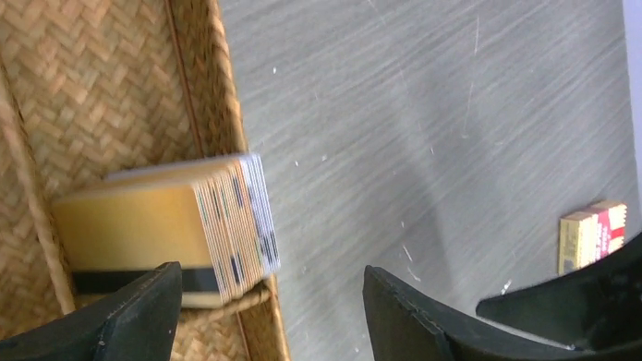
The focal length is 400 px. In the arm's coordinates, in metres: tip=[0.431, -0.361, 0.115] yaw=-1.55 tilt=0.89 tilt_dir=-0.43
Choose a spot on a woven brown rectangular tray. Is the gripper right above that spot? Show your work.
Woven brown rectangular tray: pixel (54, 92)
Spot straight below the gripper: (244, 261)
Error right in the image ≈ -0.068 m
Error up in the image ≈ 0.075 m
Image right, in the arm's axes = (cos(yaw), sin(yaw)) = (cos(-1.55), sin(-1.55)) = (0.021, -1.000)
Image up, in the arm's axes = (-sin(yaw), cos(yaw)) = (1.000, 0.021)
Move = error right * image right + error up * image up = -0.068 * (0.021, -1.000) + 0.075 * (1.000, 0.021) = (0.074, 0.070) m
New position = tip + move = (0.431, -0.361) + (0.074, 0.070) = (0.505, -0.291) m
Distance to move = sqrt(0.074^2 + 0.070^2) = 0.102 m
Lined up (within 0.02 m)? 0.102 >= 0.02, so no
